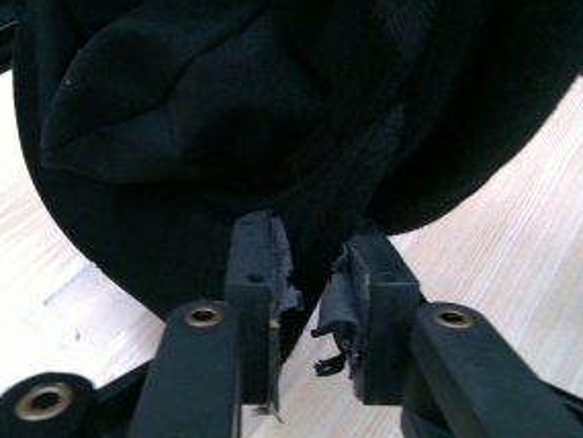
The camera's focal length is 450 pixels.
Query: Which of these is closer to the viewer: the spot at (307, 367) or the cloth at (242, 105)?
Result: cloth at (242, 105)
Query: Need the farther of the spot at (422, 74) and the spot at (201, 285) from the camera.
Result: spot at (201, 285)
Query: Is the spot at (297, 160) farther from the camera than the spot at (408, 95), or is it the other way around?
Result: spot at (297, 160)
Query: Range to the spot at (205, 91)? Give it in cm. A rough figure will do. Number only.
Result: 13
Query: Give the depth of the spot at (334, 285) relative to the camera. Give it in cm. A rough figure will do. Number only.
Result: 9
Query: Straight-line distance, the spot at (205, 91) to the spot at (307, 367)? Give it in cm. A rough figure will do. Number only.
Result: 17
